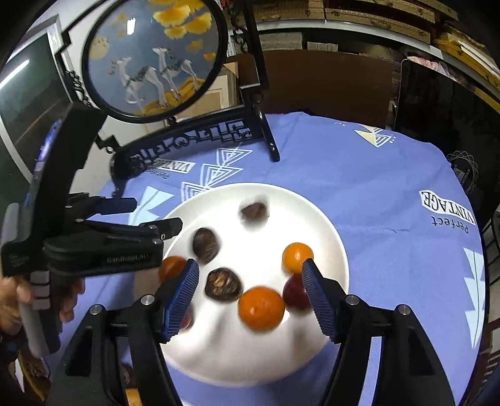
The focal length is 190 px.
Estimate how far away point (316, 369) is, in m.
0.142
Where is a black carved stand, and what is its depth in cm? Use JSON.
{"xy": [263, 127], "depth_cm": 33.8}
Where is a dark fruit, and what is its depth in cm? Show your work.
Location: (205, 244)
Opposite edges: (192, 250), (218, 239)
Size in pixels = √((218 − 192)² + (250 − 239)²) = 28 px
Physical size ≈ 3.5 cm
Depth = focal length × physical size ÷ size in pixels = 190 × 3.5 ÷ 28 = 23.8 cm
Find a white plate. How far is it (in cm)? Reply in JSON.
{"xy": [281, 353], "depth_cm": 15.1}
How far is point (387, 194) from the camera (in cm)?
25.1
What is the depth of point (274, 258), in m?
0.228
